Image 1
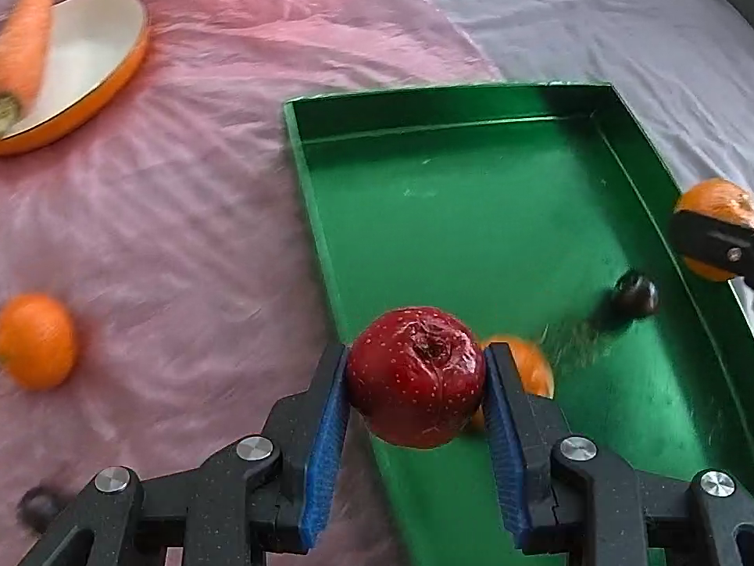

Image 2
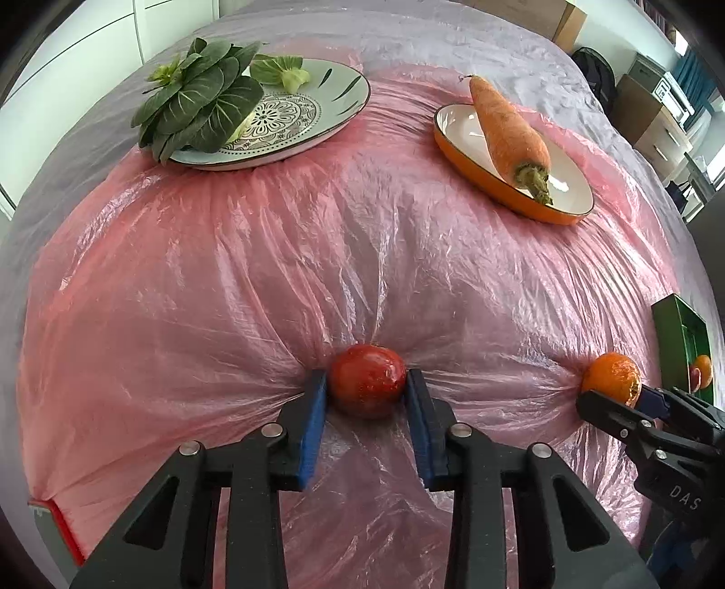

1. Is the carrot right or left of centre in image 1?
left
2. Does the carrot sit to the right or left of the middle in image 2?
right
